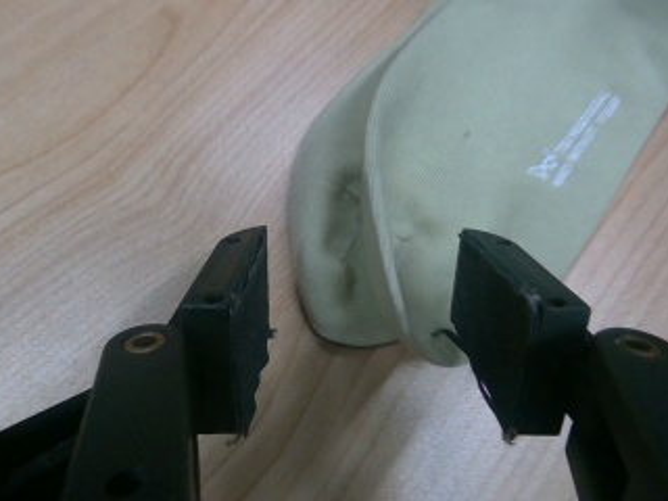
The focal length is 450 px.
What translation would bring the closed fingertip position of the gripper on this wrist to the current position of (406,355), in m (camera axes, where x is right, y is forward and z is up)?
(0.012, 0.008, -0.022)

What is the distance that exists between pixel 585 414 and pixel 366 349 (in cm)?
6.1

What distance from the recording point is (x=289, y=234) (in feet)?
0.423

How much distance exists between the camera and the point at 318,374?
11.8cm

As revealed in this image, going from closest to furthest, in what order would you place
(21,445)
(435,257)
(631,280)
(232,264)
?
(21,445) < (232,264) < (435,257) < (631,280)

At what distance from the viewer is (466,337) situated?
0.304 ft

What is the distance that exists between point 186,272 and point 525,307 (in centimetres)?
8.6

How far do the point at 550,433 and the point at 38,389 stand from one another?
0.115m

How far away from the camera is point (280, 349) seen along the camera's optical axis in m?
0.119

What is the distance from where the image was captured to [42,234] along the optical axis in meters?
0.121

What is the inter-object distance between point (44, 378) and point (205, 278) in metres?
0.065

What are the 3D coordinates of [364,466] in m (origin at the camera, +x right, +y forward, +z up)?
(0.007, 0.113, -0.054)

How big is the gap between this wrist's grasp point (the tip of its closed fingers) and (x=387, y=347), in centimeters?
2.3

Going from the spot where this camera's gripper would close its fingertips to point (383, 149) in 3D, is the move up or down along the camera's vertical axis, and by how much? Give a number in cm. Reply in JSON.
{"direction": "up", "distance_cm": 3.1}

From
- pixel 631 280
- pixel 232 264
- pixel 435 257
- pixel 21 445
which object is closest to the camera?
pixel 21 445

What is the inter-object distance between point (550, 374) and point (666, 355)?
16 millimetres

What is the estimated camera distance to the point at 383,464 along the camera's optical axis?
0.114m

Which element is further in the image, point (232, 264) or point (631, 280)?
point (631, 280)

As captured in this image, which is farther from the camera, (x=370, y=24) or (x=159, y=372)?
(x=370, y=24)

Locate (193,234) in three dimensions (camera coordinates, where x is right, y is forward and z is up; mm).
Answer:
(-40, 126, 4)

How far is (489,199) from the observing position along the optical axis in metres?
0.118

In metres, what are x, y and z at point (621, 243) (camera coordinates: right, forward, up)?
(0.088, 0.141, 0.002)

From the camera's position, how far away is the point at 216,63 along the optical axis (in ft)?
0.471

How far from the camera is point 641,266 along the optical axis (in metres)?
0.140

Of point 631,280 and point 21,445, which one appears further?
point 631,280

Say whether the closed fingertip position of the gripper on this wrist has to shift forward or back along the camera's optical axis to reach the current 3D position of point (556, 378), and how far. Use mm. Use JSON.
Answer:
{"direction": "back", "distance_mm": 39}
